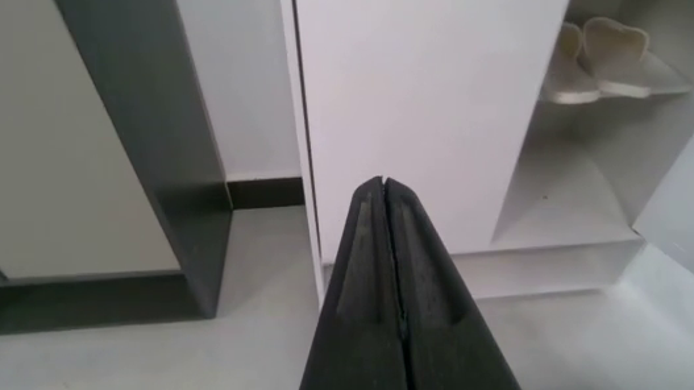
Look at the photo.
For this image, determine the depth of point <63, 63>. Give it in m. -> Somewhere near 0.386m.
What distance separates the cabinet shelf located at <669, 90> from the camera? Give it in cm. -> Depth: 55.0cm.
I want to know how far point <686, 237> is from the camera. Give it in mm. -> Roughly 576mm.
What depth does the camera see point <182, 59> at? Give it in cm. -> Close to 62.4cm.
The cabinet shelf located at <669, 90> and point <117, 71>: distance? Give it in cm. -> Just about 64.0cm.
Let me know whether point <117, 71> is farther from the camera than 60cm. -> No.
